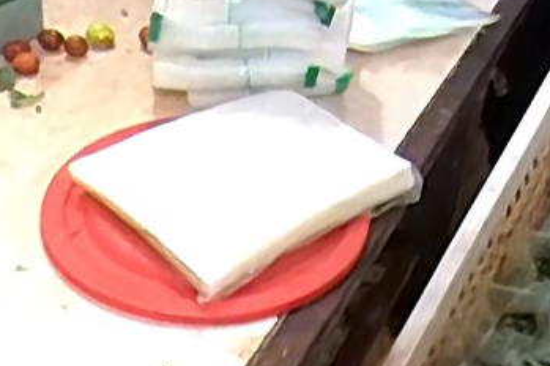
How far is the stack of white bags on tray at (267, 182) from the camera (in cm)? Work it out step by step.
Endpoints: (69, 167), (420, 187)
Physical size ≈ 26.3 cm
Size in pixels = sqrt((420 - 69)^2 + (187 - 167)^2) = 352 px
Focal length ≈ 920 px
Distance from the camera = focal length * physical size / size in pixels = 920 * 26.3 / 352 = 68.7 cm
